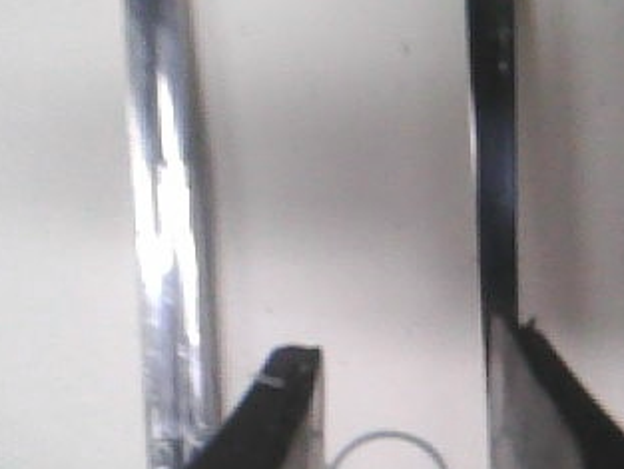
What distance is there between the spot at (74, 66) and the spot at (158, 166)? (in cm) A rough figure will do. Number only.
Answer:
2
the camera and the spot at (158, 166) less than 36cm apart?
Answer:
Yes
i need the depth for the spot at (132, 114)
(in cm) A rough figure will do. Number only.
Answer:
16
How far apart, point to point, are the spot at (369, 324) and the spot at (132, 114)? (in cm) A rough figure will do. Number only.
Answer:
5
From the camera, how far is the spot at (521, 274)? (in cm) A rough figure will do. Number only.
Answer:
17
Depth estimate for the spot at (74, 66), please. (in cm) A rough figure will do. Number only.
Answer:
16
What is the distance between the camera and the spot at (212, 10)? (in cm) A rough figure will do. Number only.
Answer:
16
